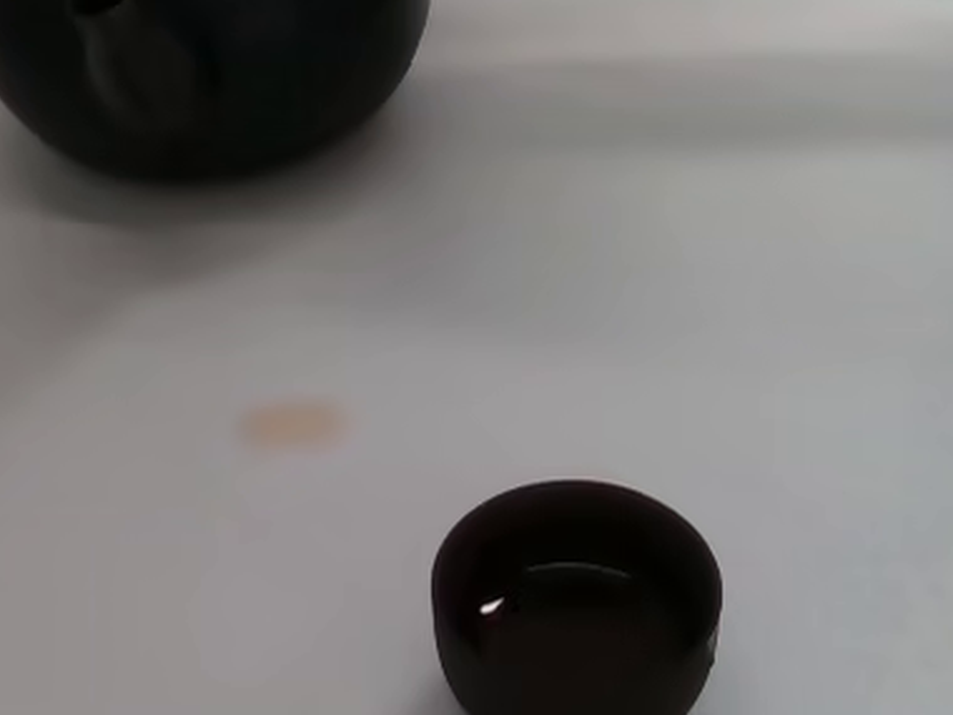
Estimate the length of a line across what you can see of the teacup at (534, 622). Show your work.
Actual span: about 5.1 cm
Edge pixels: (432, 622), (718, 622)
Apparent span = 718 - 432 = 286 px
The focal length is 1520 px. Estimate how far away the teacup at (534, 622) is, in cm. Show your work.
Distance = focal length * actual span / apparent span = 1520 * 5.1 / 286 = 27.1 cm
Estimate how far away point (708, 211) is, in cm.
43.9
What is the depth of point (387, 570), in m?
0.320
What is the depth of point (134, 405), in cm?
36.8
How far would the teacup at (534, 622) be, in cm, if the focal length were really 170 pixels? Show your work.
Distance = focal length * actual span / apparent span = 170 * 5.1 / 286 = 3.0 cm
